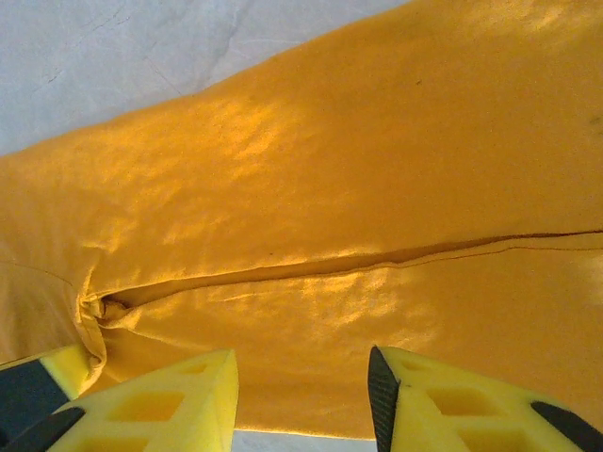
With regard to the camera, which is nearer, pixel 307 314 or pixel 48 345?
pixel 307 314

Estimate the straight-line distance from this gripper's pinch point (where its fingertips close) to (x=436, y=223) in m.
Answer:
0.113

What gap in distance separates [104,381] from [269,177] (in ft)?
0.699

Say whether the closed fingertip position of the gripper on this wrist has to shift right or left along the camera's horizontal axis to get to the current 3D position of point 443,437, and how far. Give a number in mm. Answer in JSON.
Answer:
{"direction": "right", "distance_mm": 20}

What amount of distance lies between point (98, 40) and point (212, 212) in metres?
0.126

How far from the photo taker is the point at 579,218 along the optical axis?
156mm

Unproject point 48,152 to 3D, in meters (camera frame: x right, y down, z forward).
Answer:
(-0.176, -0.053, 0.259)

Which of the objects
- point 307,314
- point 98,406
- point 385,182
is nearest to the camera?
point 98,406

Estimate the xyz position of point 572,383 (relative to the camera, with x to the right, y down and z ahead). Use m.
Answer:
(0.130, 0.074, 0.173)

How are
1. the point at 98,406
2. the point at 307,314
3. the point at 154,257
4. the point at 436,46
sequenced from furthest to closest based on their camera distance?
the point at 154,257
the point at 307,314
the point at 436,46
the point at 98,406

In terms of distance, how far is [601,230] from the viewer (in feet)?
0.509

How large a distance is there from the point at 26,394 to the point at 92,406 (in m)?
0.198

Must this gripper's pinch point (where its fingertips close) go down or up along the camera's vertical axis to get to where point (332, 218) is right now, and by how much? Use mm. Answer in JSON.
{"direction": "up", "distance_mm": 39}

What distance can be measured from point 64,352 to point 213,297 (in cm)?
10.3

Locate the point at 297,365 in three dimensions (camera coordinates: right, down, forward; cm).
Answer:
(0.0, 8.4, 22.5)

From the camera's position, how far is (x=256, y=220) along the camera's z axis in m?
0.211

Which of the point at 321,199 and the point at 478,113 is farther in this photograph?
the point at 321,199

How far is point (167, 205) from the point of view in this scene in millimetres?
231

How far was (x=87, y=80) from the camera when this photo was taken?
233 millimetres

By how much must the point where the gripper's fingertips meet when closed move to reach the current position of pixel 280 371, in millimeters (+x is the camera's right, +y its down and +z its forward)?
(-12, 55, 137)

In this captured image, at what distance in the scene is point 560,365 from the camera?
0.173 meters

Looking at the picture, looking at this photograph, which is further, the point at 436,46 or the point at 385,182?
the point at 385,182

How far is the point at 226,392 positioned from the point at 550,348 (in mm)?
164

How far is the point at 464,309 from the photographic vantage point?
18.2 cm

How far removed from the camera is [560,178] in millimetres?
155

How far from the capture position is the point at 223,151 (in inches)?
8.19

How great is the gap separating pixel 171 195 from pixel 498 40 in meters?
0.187
